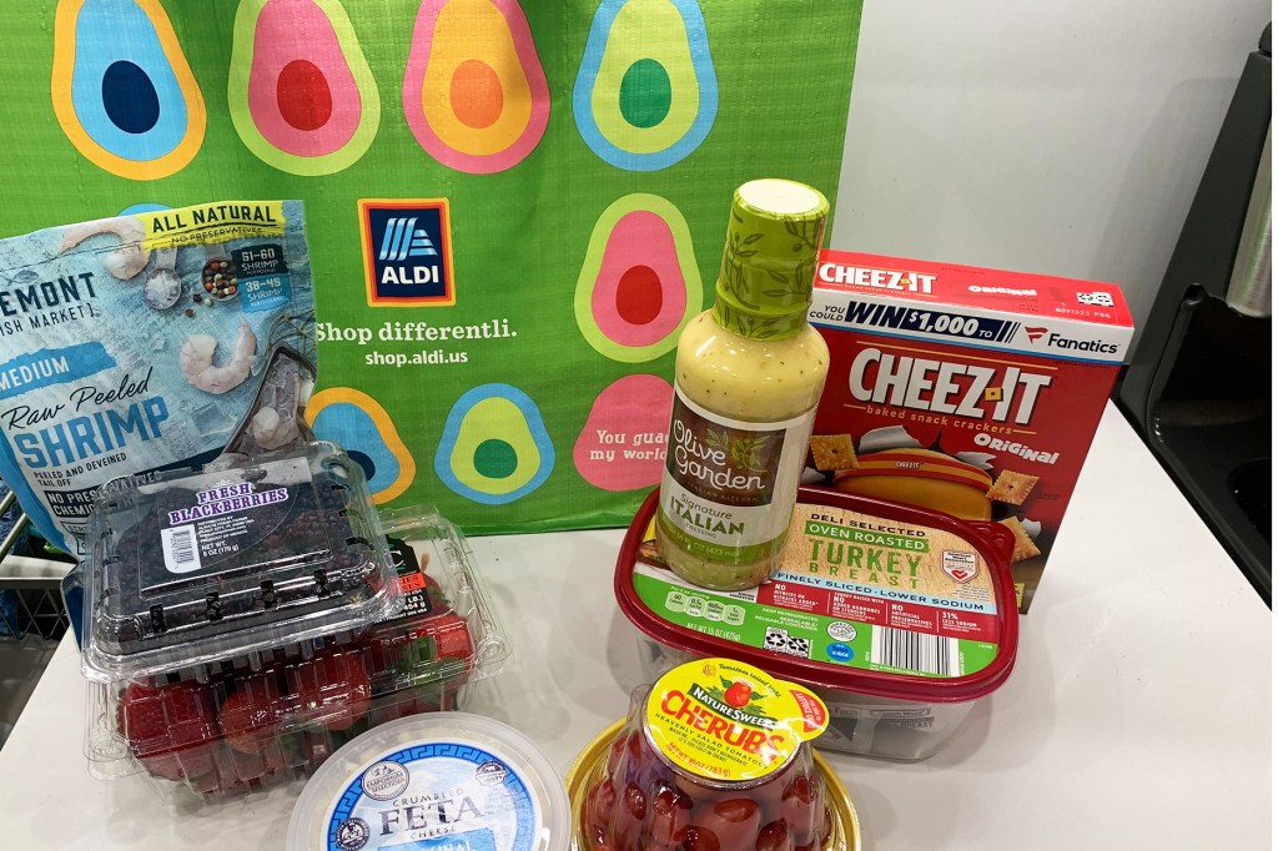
Find the distance between the clear plastic packaging at (x=307, y=680) and the camera. Use inches. -> 27.2
length the salad dressing bottle please
Use inches. -> 7.5
Is the salad dressing bottle's width under 2 in? Yes or no? -> No.
wondering how long the clear plastic packaging at (x=307, y=680) is
Use inches. -> 8.0
10 in of clearance, enough for the cheez-it box? Yes or no? -> Yes.
The deli turkey container at (x=848, y=618): how long (inches)? -> 7.8
